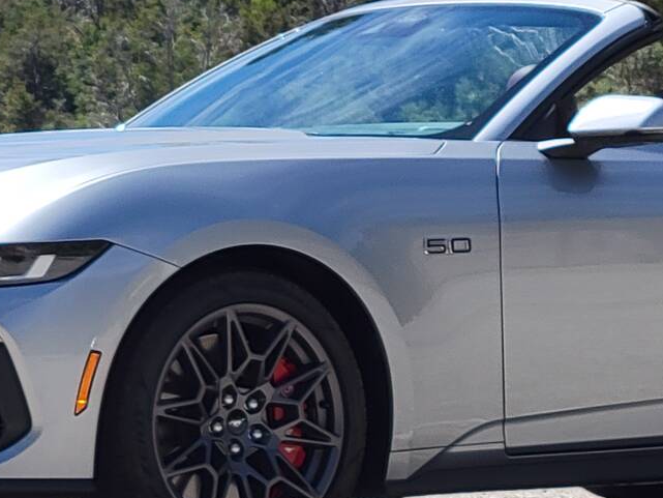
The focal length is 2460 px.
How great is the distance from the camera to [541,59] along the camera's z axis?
728cm

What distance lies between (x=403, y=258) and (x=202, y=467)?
31.5 inches

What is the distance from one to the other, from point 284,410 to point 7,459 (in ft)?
2.47

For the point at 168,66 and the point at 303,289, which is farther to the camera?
the point at 168,66

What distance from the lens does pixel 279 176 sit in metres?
6.47

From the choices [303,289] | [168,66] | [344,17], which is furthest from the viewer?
[168,66]

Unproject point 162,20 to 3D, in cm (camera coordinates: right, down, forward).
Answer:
(-350, -475, 5131)

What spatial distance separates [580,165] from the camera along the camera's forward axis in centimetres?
699

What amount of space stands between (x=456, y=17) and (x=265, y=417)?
5.80 ft

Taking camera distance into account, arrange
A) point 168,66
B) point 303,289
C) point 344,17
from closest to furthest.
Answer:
point 303,289 < point 344,17 < point 168,66

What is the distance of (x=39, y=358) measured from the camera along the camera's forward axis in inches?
240

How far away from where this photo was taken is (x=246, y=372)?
20.9 ft

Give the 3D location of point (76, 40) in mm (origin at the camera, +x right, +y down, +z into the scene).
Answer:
(-6975, -5682, 67615)

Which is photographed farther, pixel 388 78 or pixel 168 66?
pixel 168 66

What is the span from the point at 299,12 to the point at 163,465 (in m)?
29.8

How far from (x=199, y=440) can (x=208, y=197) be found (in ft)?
2.05

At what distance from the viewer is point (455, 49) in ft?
24.3

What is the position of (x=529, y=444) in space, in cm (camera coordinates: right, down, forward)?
(55, 55, 685)

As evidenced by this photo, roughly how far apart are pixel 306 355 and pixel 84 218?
2.36 ft

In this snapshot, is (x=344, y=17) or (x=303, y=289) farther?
(x=344, y=17)

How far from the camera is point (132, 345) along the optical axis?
6.21m

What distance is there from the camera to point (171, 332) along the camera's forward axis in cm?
622

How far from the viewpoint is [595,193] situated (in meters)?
6.95
